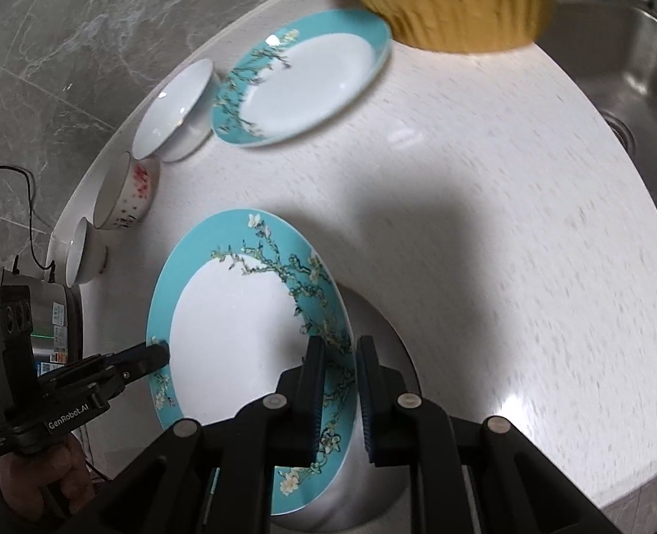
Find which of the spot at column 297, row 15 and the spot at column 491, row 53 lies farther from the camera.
The spot at column 297, row 15
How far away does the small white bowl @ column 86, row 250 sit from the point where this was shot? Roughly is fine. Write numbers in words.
Three hundred forty-four millimetres
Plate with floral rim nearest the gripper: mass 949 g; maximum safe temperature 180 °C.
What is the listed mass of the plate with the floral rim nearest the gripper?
949 g
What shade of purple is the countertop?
It's not purple; it's whitish.
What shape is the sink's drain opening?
The drain opening is round.
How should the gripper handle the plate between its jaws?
It should grip the plate gently but securely by its rim, since it could chip or break if squeezed hard or dropped.
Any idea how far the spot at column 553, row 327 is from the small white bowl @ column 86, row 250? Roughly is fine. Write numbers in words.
Five hundred fifty-eight millimetres
